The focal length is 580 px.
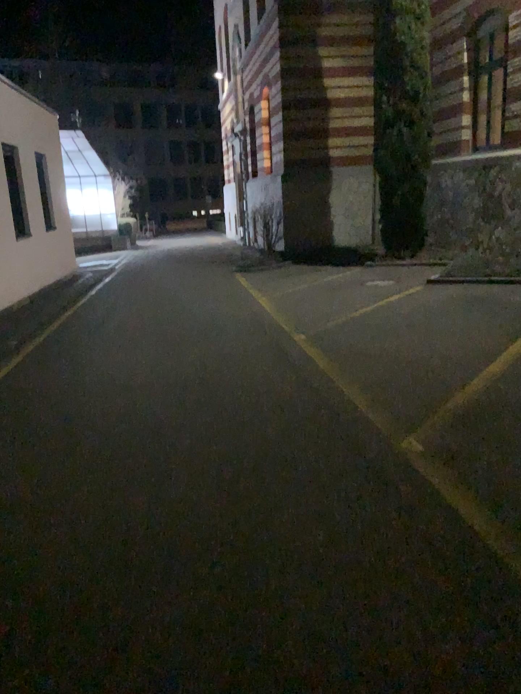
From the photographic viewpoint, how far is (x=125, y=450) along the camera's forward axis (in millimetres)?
3938

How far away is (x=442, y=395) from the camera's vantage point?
4438 mm

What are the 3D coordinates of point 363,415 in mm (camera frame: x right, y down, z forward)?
(767, 555, 4242)

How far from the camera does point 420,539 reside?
8.57 ft

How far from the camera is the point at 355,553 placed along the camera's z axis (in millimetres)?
2562

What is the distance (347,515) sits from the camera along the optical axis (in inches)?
113

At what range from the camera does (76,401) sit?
4938 millimetres

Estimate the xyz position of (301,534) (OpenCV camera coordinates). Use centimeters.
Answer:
(20, 93, 275)

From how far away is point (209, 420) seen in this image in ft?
14.4

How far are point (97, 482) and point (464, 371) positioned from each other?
10.2 ft

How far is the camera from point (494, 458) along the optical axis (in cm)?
332

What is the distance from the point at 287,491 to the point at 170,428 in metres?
1.36

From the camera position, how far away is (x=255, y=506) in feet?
9.98

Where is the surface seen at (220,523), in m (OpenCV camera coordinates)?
(-0.20, 0.93, 2.91)
